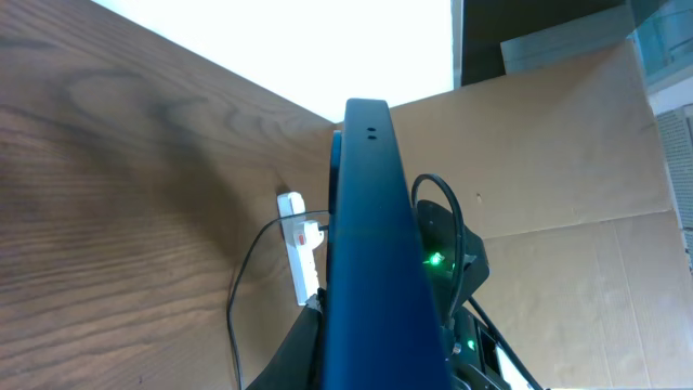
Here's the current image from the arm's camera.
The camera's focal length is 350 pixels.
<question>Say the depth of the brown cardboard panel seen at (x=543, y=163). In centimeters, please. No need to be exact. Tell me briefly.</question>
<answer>The distance from the camera to the brown cardboard panel seen at (x=543, y=163) is 88 cm.</answer>
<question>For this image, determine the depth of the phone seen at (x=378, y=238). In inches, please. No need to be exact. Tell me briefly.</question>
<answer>The range from the camera to the phone seen at (x=378, y=238) is 3 in.</answer>
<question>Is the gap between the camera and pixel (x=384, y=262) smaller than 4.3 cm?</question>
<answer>no</answer>
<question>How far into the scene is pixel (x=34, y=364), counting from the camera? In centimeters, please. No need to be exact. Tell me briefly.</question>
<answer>Seen from the camera, pixel (x=34, y=364) lies at a depth of 25 cm.</answer>
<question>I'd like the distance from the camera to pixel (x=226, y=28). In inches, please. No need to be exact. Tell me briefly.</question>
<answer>Pixel (x=226, y=28) has a depth from the camera of 18 in.</answer>
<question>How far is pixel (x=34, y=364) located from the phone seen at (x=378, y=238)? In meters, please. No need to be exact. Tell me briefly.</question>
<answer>A straight line from pixel (x=34, y=364) to the phone seen at (x=378, y=238) would be 0.31 m long.</answer>
